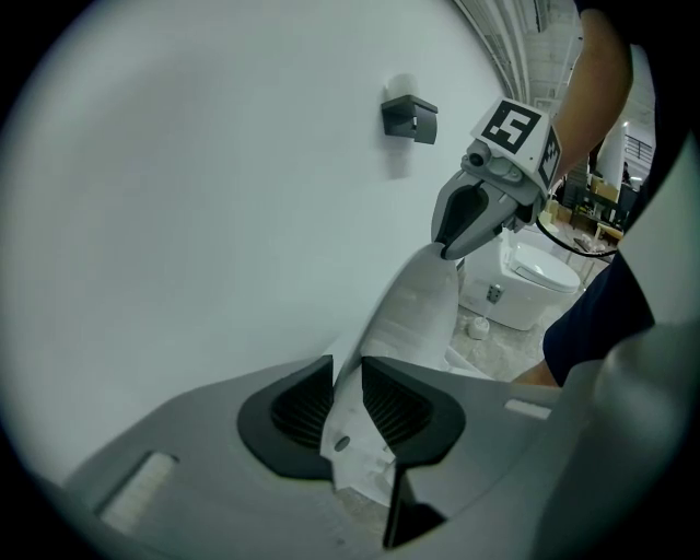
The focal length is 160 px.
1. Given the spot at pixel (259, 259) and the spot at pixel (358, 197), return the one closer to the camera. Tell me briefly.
Closer: the spot at pixel (259, 259)
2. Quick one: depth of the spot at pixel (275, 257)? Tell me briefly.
Estimated at 37.2cm.
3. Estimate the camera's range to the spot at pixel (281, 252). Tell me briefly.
The depth is 37.7cm.
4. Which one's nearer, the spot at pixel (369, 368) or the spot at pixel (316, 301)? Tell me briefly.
the spot at pixel (369, 368)
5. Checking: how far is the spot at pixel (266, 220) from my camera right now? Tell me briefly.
Close to 32.9cm.
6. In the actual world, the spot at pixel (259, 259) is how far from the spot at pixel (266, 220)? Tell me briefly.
About 9.0cm, straight-line.
